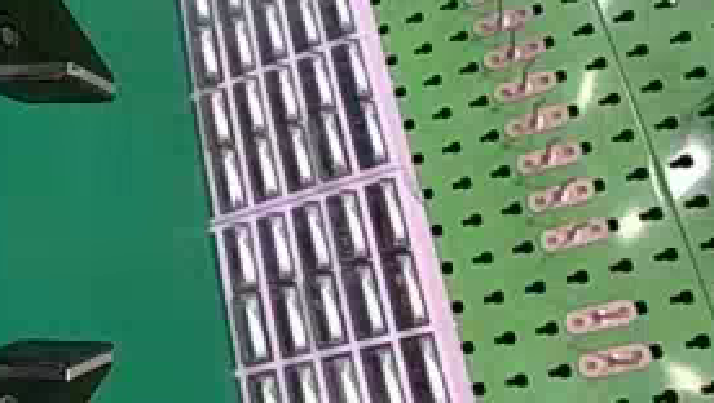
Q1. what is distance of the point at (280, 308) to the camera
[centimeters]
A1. 58.0 cm

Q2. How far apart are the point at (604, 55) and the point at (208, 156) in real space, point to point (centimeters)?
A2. 49.8 cm

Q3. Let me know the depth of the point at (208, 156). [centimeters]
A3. 64.6 cm

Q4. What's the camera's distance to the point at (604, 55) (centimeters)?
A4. 70.0 cm

